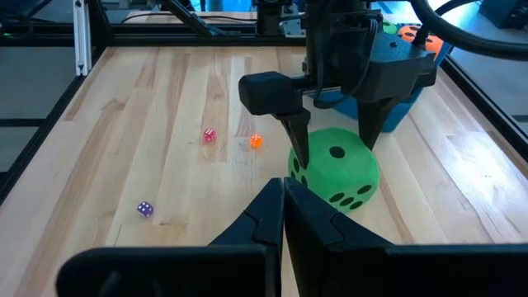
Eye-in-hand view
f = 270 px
Query: First claim: the green die @ x=340, y=176 is not nearer the camera than the small pink die @ x=209, y=134. Second claim: the small pink die @ x=209, y=134 is not nearer the camera than the green die @ x=340, y=176. Which is mistaken, the second claim or the first claim? Return JSON.
Result: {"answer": "the first claim"}
Query: If I'm looking into the lens and want the small pink die @ x=209, y=134 moved next to the green die @ x=340, y=176, do I move it to my right or left? Return JSON.
Result: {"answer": "left"}
Query: At a constant speed, which of the small pink die @ x=209, y=134 or the green die @ x=340, y=176 would the camera reach sooner if heading straight for it? Return JSON.
Result: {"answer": "the green die"}
Query: If a divider were set up midway between the green die @ x=340, y=176 and the small pink die @ x=209, y=134, which compartment would the small pink die @ x=209, y=134 end up in, from the camera's view: left or right? Return JSON.
Result: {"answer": "left"}
